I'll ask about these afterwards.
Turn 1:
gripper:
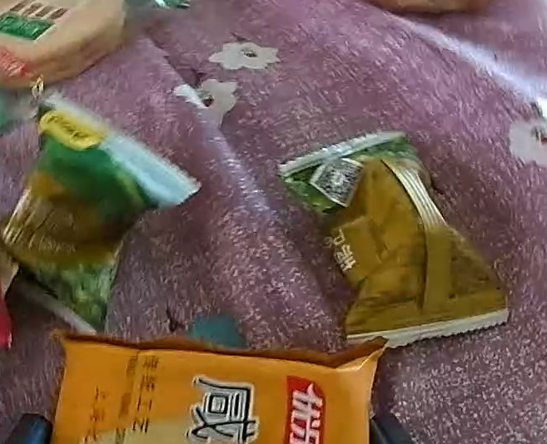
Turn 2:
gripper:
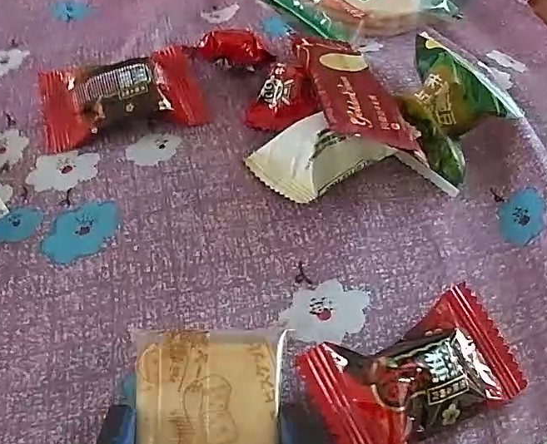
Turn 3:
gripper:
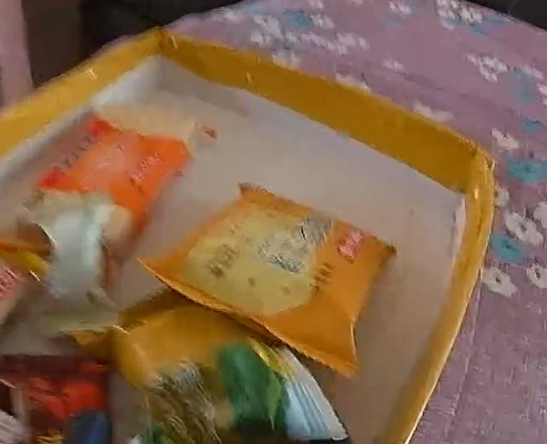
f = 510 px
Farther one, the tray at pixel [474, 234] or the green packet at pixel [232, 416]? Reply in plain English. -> Given the tray at pixel [474, 234] and the green packet at pixel [232, 416], the farther one from the lens is the tray.
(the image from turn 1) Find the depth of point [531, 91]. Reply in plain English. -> Looking through the camera, point [531, 91] is about 164 millimetres away.
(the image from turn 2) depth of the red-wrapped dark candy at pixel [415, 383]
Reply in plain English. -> The distance between the lens and the red-wrapped dark candy at pixel [415, 383] is 123 millimetres.
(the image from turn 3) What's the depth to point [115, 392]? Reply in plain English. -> The range from the camera to point [115, 392] is 165 millimetres.
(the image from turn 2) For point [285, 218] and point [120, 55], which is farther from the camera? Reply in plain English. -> When point [285, 218] and point [120, 55] are compared by camera distance, the farther is point [120, 55].
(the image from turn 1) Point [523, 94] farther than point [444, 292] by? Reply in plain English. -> How much farther point [523, 94] is than point [444, 292] from the camera: 30 millimetres.
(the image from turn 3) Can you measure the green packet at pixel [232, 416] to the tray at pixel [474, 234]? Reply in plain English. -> The direct distance between the green packet at pixel [232, 416] and the tray at pixel [474, 234] works out to 150 millimetres.
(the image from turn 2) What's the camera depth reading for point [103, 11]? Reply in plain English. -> From the lens, point [103, 11] is about 256 millimetres away.
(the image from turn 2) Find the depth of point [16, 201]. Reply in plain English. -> As far as I can tell, point [16, 201] is 164 millimetres from the camera.
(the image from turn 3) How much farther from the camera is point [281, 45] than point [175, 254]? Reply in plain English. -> Along the viewing axis, point [281, 45] lies beyond point [175, 254] by 219 millimetres.
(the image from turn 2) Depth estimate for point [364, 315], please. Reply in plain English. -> The distance from the camera to point [364, 315] is 146 millimetres.
